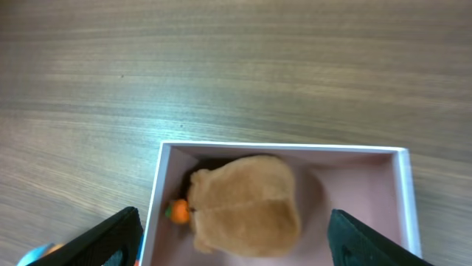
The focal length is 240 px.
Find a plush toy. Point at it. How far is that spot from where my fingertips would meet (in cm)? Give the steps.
Where the fingertips would meet: at (233, 220), depth: about 9.5 cm
Plush toy: at (241, 213), depth: about 19.1 cm
Forward = object depth - fingertip depth = 19.1 - 9.5 = 9.6 cm
Right of the fingertips: about 0.6 cm
Down from the fingertips: about 3.0 cm
Total distance = sqrt(forward^2 + right^2 + down^2) = sqrt(9.6^2 + 0.6^2 + 3.0^2) = 10.1 cm
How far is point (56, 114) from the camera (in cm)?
39.1
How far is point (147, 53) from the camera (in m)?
0.380
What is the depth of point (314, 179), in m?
0.259
